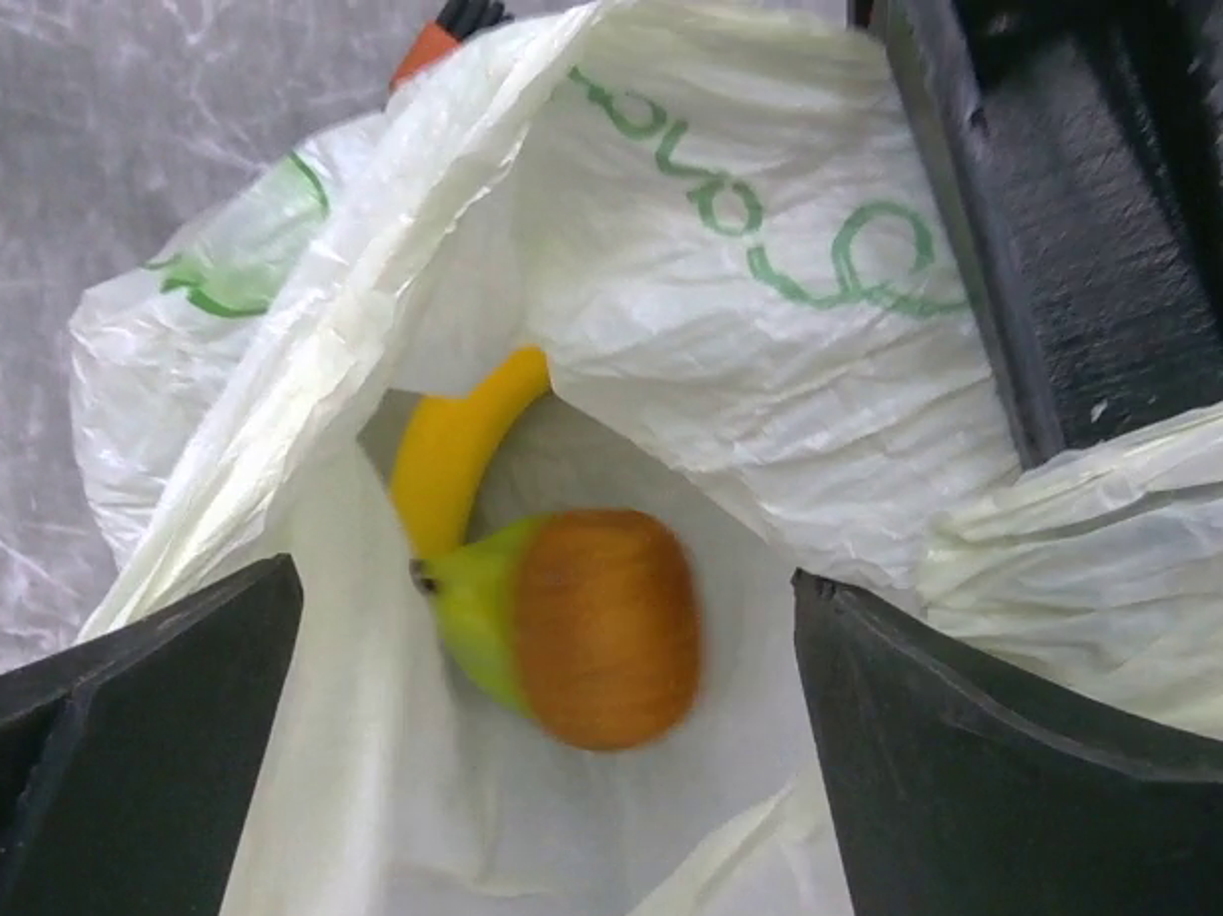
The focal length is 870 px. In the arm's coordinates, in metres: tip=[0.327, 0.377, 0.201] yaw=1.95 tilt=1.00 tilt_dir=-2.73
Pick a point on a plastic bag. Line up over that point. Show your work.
Plastic bag: pixel (635, 198)
Where the gripper would land: (580, 584)
Error right in the picture ≈ 0.016 m
Error up in the picture ≈ 0.054 m
Picture right, in the arm's axes = (cos(yaw), sin(yaw)) = (cos(1.95), sin(1.95)) = (-0.370, 0.929)
Picture up, in the arm's axes = (-sin(yaw), cos(yaw)) = (-0.929, -0.370)
Move = error right × picture right + error up × picture up = 0.016 × (-0.370, 0.929) + 0.054 × (-0.929, -0.370) = (-0.056, -0.005) m
Goal = tip + move = (0.327, 0.377) + (-0.056, -0.005) = (0.271, 0.372) m
Distance to move = √((-0.056)² + (-0.005)²) = 0.056 m
Lined up before moving (within 0.02 m)? 0.056 ≥ 0.02, so no
